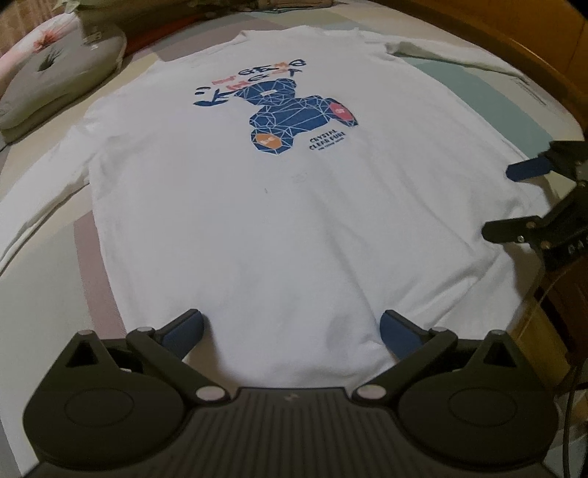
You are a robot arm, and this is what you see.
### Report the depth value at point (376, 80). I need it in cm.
27.1 cm or so.

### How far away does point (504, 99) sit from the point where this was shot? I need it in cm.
The camera is 28.5 cm from point (504, 99).

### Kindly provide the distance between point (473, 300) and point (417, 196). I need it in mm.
Straight line: 87 mm.

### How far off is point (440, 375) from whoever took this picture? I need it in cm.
Depth: 6.1 cm.

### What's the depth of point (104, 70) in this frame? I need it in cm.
It's 32.0 cm away.

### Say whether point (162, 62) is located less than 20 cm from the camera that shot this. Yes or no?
No

